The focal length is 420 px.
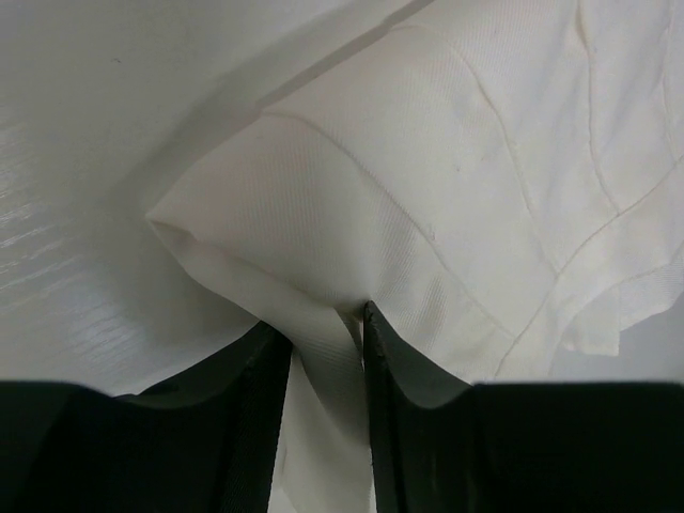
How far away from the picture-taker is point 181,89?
10.5 cm

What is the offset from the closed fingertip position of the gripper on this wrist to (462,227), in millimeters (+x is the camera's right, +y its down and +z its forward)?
(54, -30, 20)

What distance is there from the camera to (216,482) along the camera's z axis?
6.5cm

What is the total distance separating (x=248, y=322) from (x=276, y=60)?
0.083 m

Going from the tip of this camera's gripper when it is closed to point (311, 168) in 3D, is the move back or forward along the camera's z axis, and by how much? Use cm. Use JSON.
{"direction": "back", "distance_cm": 2.6}

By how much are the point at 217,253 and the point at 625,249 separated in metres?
0.227

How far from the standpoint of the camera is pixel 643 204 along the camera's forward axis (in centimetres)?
23.0

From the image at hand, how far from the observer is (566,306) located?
22.8 centimetres

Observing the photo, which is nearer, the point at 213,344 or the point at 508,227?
the point at 213,344

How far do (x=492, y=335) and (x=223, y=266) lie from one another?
0.455ft

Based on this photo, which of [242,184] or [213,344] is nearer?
[242,184]

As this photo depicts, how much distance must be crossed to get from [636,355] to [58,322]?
36.9 cm

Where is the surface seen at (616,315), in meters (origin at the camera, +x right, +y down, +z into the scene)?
(0.166, 0.033, 0.252)

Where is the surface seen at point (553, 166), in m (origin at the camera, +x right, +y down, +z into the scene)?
(0.094, -0.042, 0.186)

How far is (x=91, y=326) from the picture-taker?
121mm

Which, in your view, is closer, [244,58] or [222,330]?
[244,58]

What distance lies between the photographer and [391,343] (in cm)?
10.2

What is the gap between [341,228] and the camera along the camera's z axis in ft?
0.447

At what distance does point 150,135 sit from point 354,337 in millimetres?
86

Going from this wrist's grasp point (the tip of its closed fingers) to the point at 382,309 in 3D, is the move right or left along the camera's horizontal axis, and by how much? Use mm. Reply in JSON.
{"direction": "right", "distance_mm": 21}

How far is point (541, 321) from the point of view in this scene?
0.725 feet

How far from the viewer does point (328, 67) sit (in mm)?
118

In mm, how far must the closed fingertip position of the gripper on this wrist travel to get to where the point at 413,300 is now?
38

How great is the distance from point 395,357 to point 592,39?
0.521ft

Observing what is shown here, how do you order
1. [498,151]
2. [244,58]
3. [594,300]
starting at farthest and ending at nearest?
[594,300]
[498,151]
[244,58]

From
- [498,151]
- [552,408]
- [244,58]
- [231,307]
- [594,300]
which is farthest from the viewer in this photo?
[594,300]

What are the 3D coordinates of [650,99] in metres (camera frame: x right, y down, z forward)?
(0.149, -0.078, 0.201)
